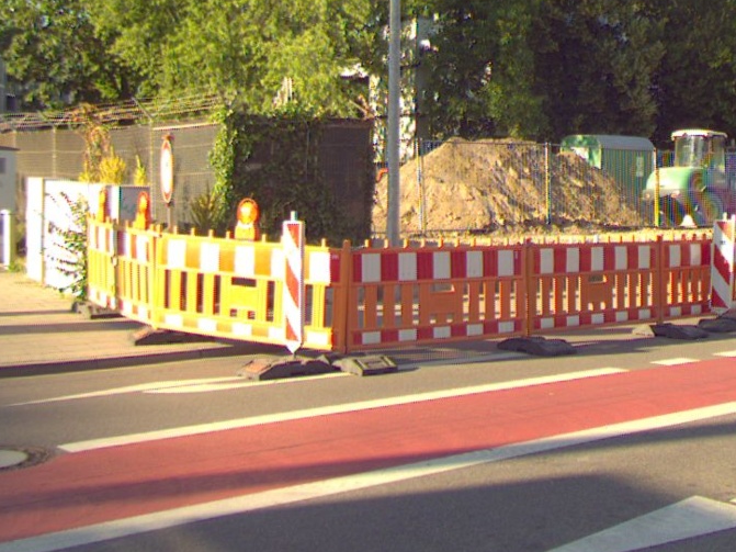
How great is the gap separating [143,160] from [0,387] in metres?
8.26

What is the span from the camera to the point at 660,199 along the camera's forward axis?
85.2ft

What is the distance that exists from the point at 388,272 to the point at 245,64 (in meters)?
31.0

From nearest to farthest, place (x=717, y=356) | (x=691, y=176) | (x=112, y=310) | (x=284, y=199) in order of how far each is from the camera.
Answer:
(x=717, y=356)
(x=112, y=310)
(x=284, y=199)
(x=691, y=176)

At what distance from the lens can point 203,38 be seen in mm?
40626

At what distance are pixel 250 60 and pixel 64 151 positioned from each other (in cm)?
1961

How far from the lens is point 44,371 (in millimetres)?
9811

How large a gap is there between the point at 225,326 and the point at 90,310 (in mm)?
2439

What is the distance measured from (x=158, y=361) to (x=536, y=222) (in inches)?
584

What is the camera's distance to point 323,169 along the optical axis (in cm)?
1651

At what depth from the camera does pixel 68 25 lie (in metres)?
49.2

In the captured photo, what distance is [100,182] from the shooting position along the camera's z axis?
43.2ft

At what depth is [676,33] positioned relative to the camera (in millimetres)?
51388

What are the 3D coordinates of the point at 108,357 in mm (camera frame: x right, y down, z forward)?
(-2342, 696, 10170)

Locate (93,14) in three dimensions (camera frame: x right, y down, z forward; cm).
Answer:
(-1060, -978, 4255)

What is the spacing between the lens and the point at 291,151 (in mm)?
16127

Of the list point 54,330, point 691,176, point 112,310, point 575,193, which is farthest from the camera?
point 691,176

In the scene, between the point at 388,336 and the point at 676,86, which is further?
the point at 676,86

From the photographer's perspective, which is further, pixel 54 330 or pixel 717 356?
pixel 54 330

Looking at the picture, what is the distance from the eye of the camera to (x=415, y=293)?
48.2 ft

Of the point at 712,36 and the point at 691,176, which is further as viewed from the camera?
the point at 712,36

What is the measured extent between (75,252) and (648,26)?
41812mm

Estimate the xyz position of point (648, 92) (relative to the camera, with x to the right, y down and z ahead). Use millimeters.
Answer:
(12874, -8035, 48581)
